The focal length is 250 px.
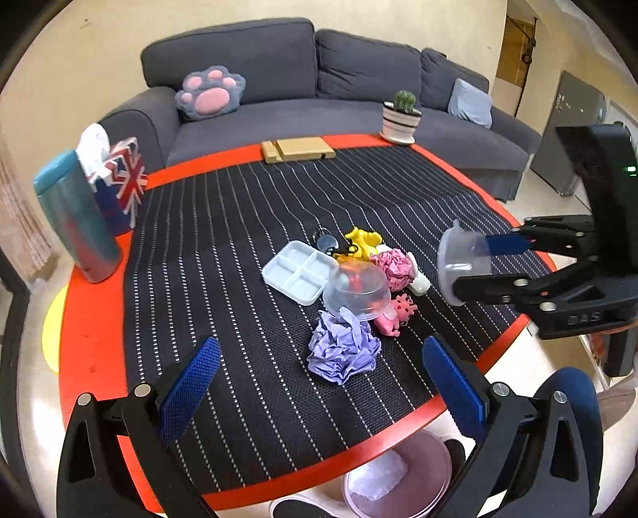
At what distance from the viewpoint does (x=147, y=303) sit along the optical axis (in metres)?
0.202

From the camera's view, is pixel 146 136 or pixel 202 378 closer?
pixel 202 378

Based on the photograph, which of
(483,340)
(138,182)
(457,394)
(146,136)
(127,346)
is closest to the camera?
(457,394)

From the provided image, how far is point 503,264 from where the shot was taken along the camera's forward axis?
276 millimetres

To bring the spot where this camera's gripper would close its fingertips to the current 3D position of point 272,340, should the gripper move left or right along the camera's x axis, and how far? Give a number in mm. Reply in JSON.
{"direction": "left", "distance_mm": 40}

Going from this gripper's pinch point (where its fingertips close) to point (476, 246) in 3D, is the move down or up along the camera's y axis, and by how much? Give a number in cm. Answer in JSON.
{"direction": "up", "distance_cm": 5.2}

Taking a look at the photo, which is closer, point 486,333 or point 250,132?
point 486,333

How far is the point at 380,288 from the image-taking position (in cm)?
19.1

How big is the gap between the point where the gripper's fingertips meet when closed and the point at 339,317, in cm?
6.6

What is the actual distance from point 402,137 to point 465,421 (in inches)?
22.86

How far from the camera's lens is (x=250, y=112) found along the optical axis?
76.4 cm

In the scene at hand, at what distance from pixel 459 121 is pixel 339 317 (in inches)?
57.48

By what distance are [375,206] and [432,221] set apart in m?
0.084

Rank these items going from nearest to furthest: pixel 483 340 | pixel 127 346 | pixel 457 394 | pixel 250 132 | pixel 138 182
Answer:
pixel 457 394 → pixel 127 346 → pixel 483 340 → pixel 138 182 → pixel 250 132

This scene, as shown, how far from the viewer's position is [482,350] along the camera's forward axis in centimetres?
19.4

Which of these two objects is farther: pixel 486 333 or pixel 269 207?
pixel 269 207

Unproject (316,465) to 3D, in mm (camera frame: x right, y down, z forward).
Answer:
(-4, 137, 132)

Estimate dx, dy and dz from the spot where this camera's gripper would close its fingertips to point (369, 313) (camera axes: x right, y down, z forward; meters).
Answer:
(0.038, 0.000, 0.061)

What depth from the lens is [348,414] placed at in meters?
0.158

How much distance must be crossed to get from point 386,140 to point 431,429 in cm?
77.2

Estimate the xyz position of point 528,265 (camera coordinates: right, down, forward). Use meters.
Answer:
(0.321, -0.007, 0.282)

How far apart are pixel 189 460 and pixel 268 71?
121.2 cm

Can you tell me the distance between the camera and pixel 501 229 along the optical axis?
0.329 meters

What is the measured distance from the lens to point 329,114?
2.493 feet

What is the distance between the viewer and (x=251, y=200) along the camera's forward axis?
1.041 feet

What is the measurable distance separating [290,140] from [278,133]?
0.212 m

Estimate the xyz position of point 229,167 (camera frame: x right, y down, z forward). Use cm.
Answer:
(-16.2, -18.1, 38.3)
